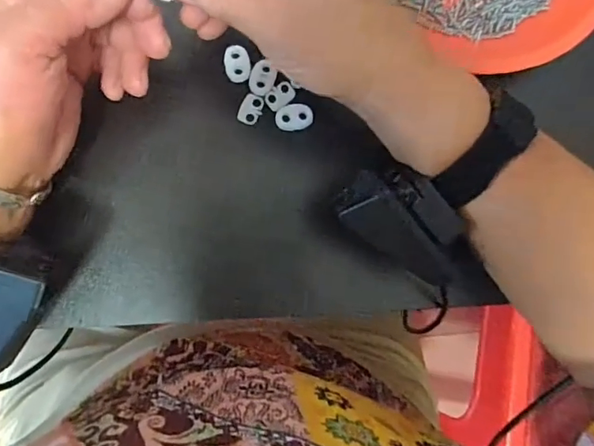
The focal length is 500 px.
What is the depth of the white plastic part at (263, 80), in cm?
30.4
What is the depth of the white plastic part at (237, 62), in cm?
30.5
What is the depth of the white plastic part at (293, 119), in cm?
30.4
